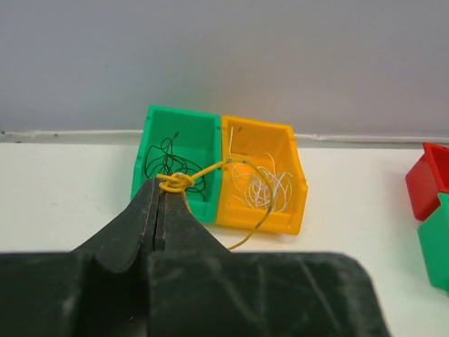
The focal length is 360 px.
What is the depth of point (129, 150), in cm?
61.7
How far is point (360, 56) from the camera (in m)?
0.602
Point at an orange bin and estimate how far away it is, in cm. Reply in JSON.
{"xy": [267, 143], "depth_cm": 60.6}
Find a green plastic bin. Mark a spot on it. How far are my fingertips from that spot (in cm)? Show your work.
Where the fingertips would meet: pixel (161, 187), depth ~ 14.9 cm
Green plastic bin: pixel (442, 232), depth ~ 49.0 cm
Ahead = object depth - fingertip depth = 49.0 - 14.9 = 34.1 cm
Right of the fingertips ~ 37.5 cm
Down from the fingertips ~ 10.0 cm
Straight-line distance = sqrt(ahead**2 + right**2 + down**2) = sqrt(34.1**2 + 37.5**2 + 10.0**2) = 51.7 cm
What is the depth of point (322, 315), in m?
0.031
